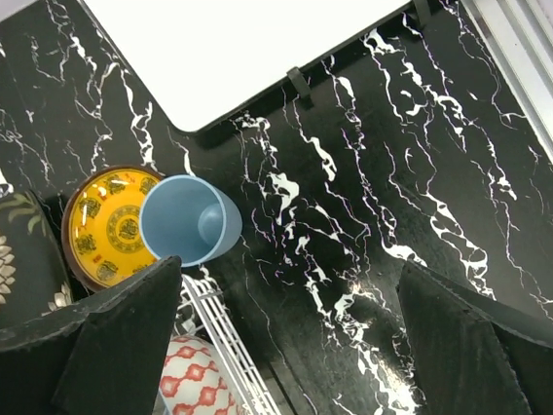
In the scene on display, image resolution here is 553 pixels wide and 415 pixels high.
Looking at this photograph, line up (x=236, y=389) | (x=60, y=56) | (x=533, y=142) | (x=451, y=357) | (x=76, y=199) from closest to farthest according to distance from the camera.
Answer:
(x=451, y=357), (x=236, y=389), (x=533, y=142), (x=76, y=199), (x=60, y=56)

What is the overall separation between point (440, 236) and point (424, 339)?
0.30 metres

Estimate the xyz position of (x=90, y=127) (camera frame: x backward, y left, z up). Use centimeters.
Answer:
(-46.6, 22.3, 9.6)

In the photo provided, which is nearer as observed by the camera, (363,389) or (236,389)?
(236,389)

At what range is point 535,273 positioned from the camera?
14.67 inches

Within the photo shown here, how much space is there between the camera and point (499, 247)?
14.98 inches

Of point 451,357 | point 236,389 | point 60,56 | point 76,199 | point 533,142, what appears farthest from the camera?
point 60,56

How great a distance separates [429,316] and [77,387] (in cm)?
9.4

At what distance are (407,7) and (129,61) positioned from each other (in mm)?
284

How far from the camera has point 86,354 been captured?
0.272ft

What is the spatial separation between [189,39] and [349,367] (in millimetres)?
368

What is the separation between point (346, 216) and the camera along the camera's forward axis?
40.8cm

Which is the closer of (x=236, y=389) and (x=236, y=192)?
(x=236, y=389)

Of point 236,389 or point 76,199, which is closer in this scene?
point 236,389

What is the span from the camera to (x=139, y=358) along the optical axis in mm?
111

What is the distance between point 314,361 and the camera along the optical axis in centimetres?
40.1

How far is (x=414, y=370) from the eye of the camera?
38.4cm

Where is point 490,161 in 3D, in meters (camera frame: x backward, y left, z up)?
(-0.389, -0.223, 0.048)

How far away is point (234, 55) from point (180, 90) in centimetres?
6.4

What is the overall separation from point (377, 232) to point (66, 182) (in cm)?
36.9

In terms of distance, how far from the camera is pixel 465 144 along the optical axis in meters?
0.39

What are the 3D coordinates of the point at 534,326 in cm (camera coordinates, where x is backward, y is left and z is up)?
(-7.9, -5.6, -2.6)

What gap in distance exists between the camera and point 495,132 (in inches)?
15.38
